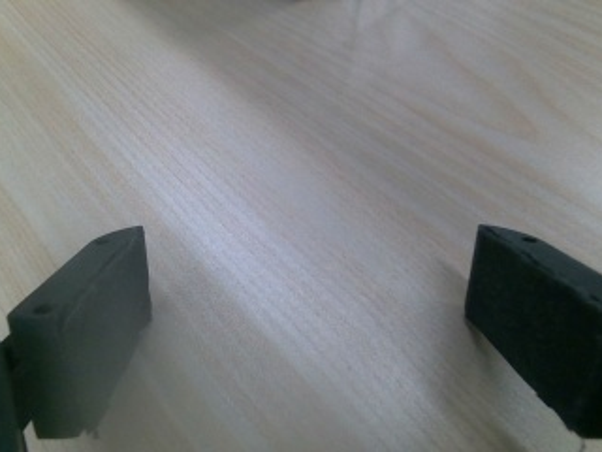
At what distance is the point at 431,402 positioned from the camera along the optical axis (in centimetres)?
9.6

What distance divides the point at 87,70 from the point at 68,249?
0.070 metres

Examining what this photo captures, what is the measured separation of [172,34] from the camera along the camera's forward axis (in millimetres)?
150

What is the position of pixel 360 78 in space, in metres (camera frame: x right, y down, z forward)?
(0.020, -0.051, 0.144)

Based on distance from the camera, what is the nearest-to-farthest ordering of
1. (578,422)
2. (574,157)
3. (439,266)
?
(578,422) → (439,266) → (574,157)

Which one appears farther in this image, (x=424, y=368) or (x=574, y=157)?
(x=574, y=157)

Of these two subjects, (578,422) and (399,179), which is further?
(399,179)

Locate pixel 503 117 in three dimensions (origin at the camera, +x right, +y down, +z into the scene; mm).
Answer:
(66, -36, 138)

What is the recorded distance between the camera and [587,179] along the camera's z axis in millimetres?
129

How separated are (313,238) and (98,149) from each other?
7.3 cm

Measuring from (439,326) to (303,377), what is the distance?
0.036 metres

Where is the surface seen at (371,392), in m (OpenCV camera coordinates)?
(0.016, 0.039, 0.096)

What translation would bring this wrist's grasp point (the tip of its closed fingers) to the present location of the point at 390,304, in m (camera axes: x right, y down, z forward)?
(0.022, 0.014, -0.006)

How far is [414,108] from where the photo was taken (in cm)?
13.9

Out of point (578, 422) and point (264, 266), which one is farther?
point (264, 266)

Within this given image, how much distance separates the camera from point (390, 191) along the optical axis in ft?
0.402

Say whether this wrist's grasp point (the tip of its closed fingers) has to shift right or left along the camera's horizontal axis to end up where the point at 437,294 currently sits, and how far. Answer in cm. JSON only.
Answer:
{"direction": "right", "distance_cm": 3.4}

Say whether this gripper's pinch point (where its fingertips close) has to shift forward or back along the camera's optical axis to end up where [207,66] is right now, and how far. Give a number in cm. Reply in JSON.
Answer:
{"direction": "forward", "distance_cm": 3.0}

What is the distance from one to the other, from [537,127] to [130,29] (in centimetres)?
14.8

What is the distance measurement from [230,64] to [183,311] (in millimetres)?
90

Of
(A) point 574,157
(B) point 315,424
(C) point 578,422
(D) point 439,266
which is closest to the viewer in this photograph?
(C) point 578,422

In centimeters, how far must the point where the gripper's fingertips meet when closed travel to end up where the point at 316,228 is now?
0.7

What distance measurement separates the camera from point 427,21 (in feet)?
0.524

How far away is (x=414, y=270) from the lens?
0.111m

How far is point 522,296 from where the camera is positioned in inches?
3.06

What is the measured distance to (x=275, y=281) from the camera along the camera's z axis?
107mm

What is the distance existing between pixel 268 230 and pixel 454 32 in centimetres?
10.9
